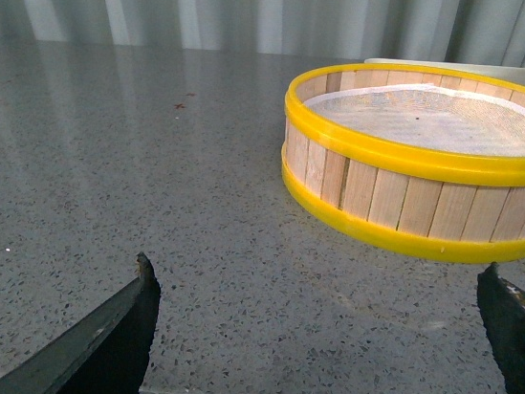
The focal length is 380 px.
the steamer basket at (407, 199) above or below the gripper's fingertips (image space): above
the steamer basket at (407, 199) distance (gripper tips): 5 inches
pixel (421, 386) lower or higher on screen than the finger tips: lower
